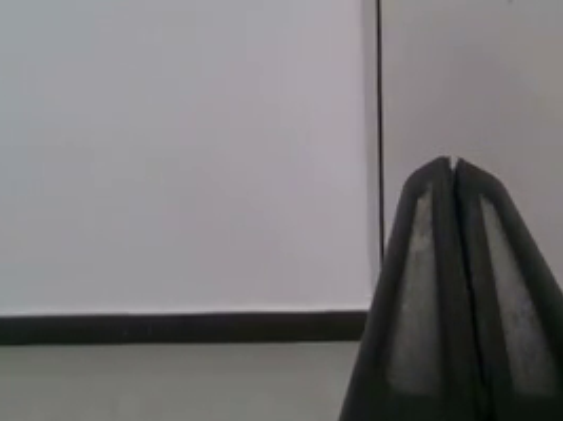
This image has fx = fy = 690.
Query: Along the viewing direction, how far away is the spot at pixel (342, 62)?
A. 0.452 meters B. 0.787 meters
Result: B
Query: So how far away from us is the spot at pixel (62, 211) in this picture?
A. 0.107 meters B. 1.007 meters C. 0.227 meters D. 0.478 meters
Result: B
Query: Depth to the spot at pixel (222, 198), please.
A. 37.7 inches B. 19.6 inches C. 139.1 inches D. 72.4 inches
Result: A
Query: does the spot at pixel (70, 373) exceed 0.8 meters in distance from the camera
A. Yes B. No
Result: A
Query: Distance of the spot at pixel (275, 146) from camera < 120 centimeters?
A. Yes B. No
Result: A
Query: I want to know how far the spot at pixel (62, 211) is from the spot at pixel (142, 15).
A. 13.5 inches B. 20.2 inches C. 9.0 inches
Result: A
